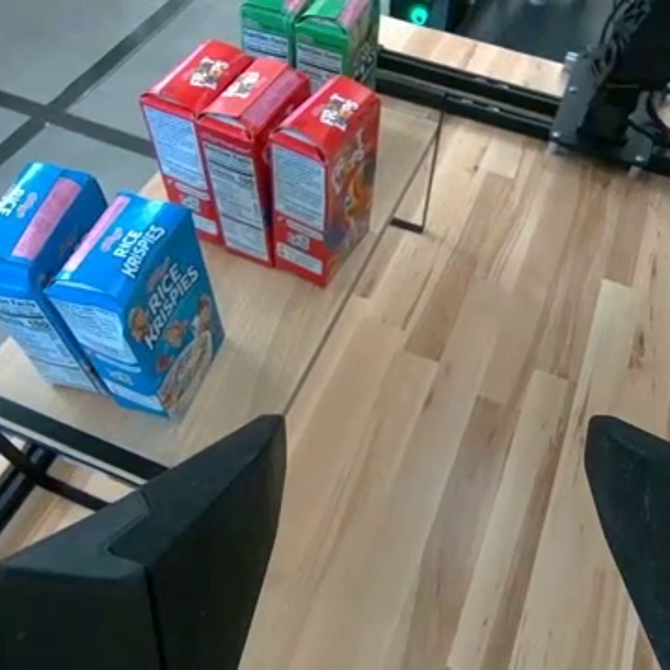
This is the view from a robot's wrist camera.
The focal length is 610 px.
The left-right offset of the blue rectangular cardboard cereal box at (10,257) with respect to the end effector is 195 mm left.
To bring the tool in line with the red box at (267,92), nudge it left.
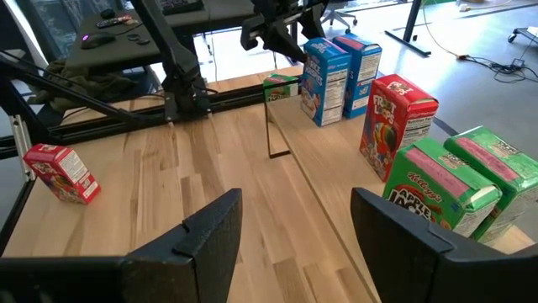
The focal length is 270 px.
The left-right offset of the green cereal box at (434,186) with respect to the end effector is 120 mm right.
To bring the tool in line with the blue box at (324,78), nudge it right.
